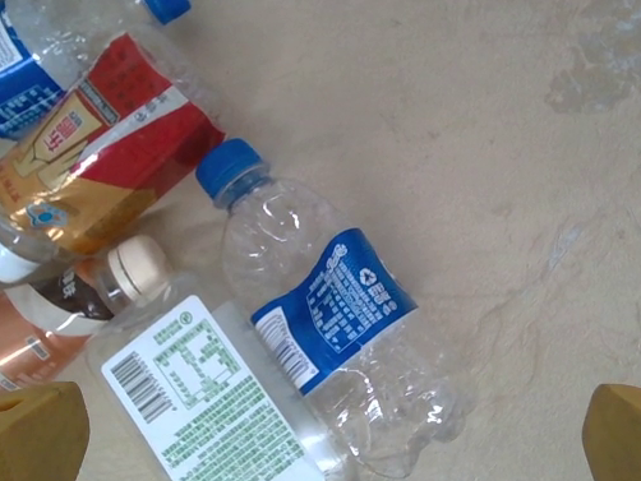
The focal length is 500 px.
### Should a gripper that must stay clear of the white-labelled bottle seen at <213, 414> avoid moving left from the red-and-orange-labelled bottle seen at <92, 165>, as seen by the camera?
no

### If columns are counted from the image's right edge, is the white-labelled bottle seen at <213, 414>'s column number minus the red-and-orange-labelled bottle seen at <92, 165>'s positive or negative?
negative

